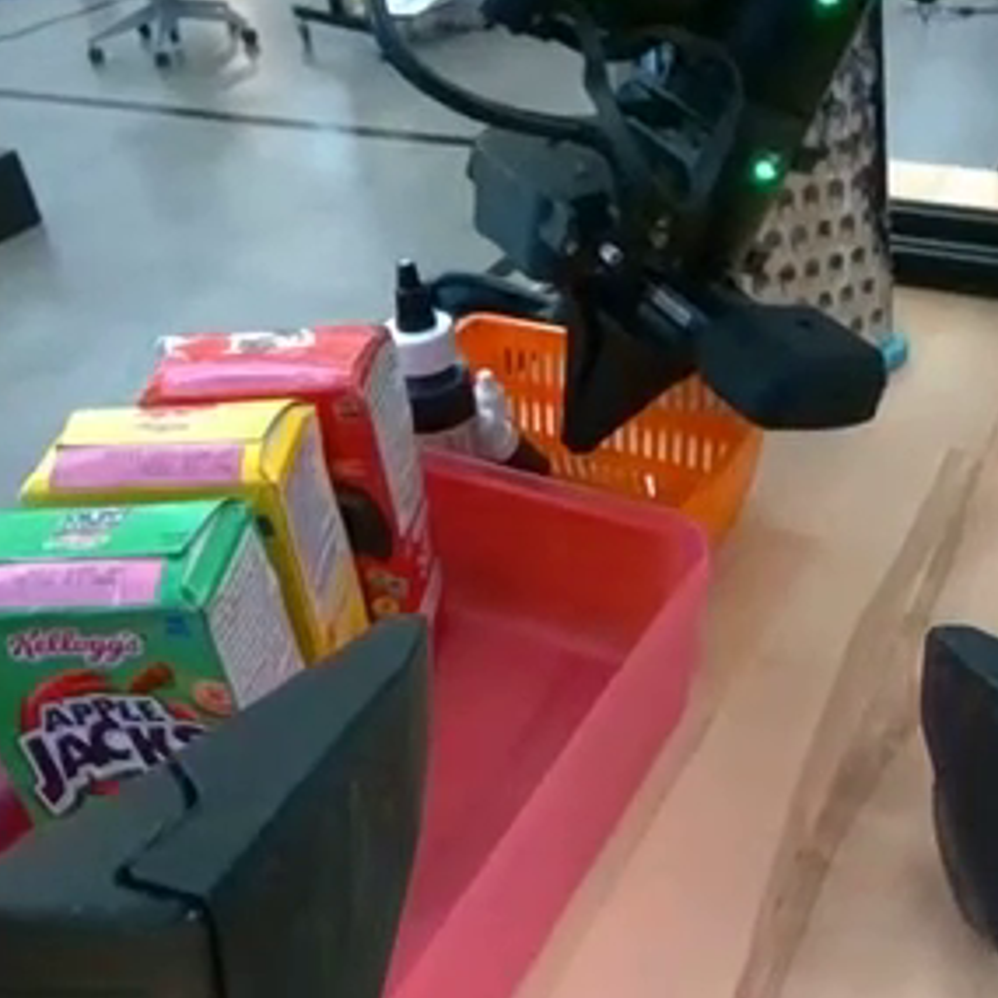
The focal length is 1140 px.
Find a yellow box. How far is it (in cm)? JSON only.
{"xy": [204, 477], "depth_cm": 29.9}
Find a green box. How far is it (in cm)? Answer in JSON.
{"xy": [113, 653], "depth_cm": 27.3}
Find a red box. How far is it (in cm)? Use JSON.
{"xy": [288, 386], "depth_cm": 33.7}
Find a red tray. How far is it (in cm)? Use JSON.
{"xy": [569, 670], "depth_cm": 40.3}
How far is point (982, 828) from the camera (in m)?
0.09
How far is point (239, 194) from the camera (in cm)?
316.7
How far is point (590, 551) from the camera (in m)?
0.39
